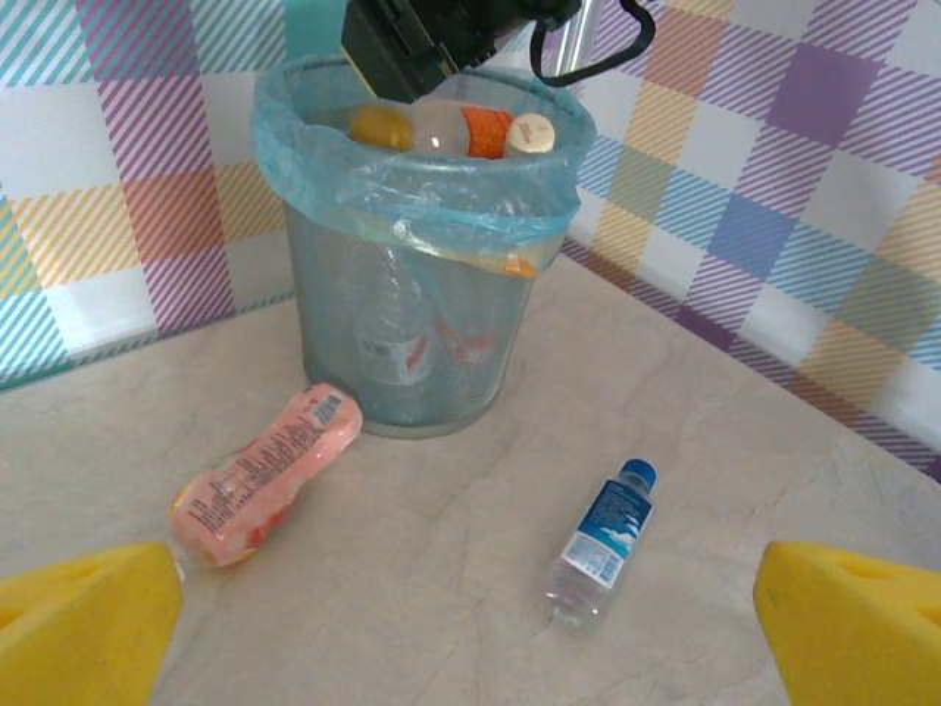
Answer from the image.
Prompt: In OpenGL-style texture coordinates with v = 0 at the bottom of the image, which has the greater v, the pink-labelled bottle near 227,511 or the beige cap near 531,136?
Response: the beige cap

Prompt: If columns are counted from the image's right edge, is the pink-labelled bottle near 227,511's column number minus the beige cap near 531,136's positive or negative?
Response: positive

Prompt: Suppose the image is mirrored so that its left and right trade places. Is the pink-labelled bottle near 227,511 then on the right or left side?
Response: right

